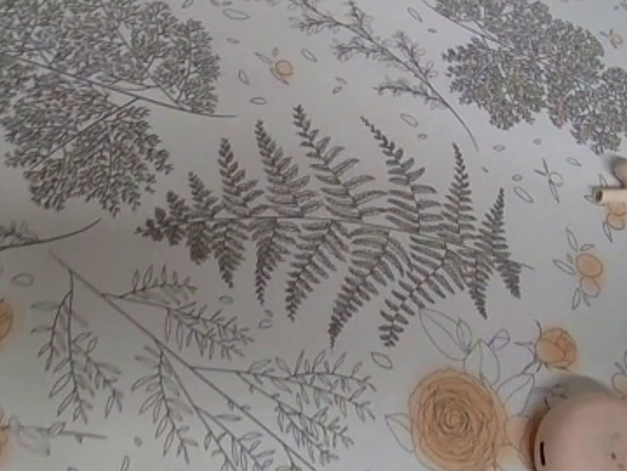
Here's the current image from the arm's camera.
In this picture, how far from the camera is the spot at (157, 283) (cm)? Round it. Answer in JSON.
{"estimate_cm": 24}
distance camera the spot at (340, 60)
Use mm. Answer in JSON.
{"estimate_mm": 308}
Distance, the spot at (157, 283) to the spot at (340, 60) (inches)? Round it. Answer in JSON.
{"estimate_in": 5}
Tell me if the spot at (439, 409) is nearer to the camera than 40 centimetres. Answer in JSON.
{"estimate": true}
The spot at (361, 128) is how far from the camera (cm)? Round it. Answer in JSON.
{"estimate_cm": 30}
